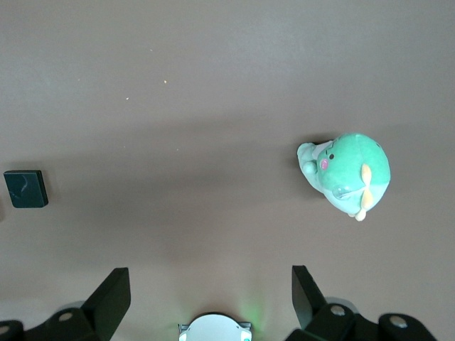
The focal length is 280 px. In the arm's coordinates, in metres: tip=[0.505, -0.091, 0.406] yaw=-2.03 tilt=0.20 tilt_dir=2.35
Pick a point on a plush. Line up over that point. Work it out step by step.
Plush: at (346, 167)
Spot straight below the gripper: (234, 140)
Error right in the picture: about 0.164 m
Error up in the picture: about -0.007 m
Picture right, in the arm's axes = (cos(yaw), sin(yaw)) = (cos(-2.03), sin(-2.03)) = (-0.443, -0.896)
Picture up, in the arm's axes = (-sin(yaw), cos(yaw)) = (0.896, -0.443)
Move = error right * picture right + error up * picture up = 0.164 * (-0.443, -0.896) + (-0.007) * (0.896, -0.443) = (-0.079, -0.144) m
Target = tip + move = (0.505, -0.091) + (-0.079, -0.144) = (0.426, -0.235) m
Length of the move = sqrt((-0.079)^2 + (-0.144)^2) = 0.164 m
Already lined up (within 0.02 m)? 0.164 >= 0.02, so no
